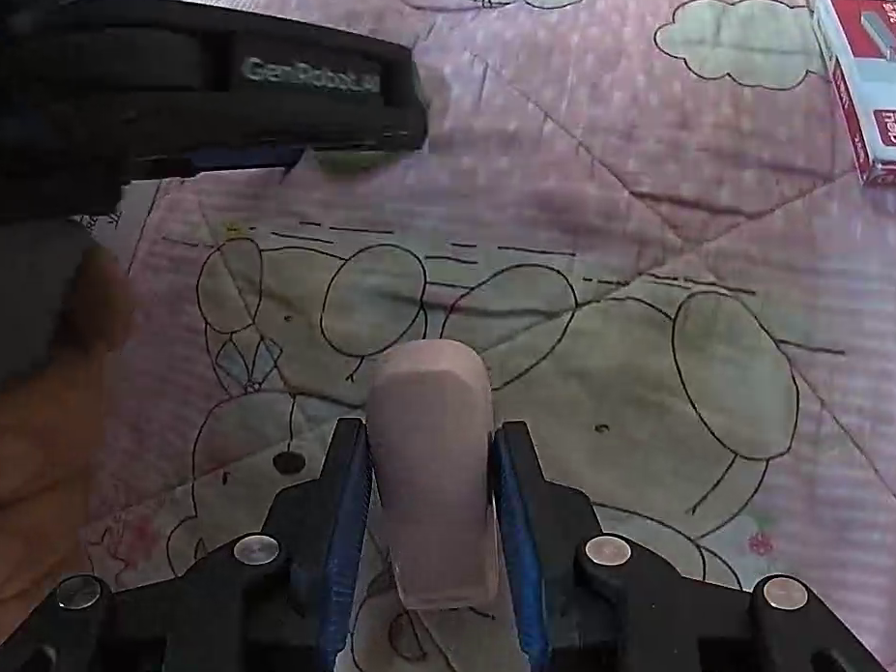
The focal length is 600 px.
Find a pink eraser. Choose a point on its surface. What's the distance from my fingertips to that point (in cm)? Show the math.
Where the fingertips would meet: pixel (434, 446), depth ~ 12.9 cm
Pink eraser: pixel (432, 402), depth ~ 10.8 cm
Forward = object depth - fingertip depth = 10.8 - 12.9 = -2.1 cm
Right of the fingertips ~ -0.1 cm
Down from the fingertips ~ -1.4 cm
Total distance = sqrt(forward**2 + right**2 + down**2) = sqrt((-2.1)**2 + (-0.1)**2 + (-1.4)**2) = 2.5 cm
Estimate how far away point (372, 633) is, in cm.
13.7
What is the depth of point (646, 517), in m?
0.127
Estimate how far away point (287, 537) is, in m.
0.083
